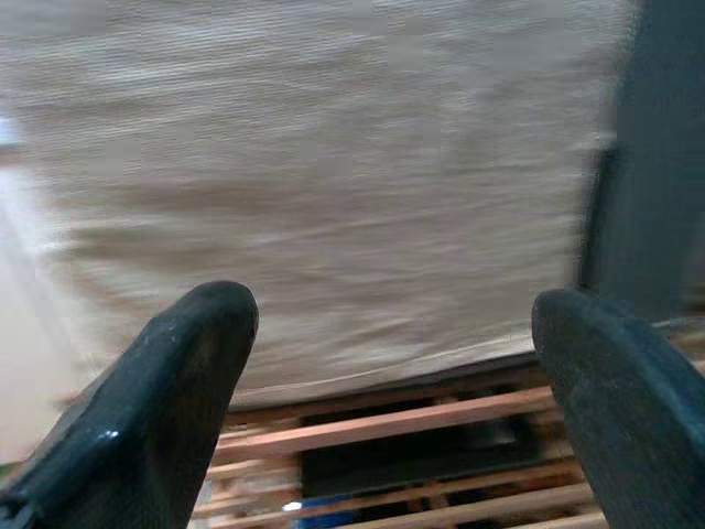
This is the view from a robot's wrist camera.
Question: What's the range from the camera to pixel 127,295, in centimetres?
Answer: roughly 27.2 cm

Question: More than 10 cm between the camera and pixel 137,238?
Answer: yes

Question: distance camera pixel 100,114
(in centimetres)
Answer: roughly 22.0 cm

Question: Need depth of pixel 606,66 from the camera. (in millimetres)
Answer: roughly 234 mm

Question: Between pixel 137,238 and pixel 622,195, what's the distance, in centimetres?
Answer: roughly 29.1 cm

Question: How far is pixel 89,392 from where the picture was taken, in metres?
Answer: roughly 0.060 m

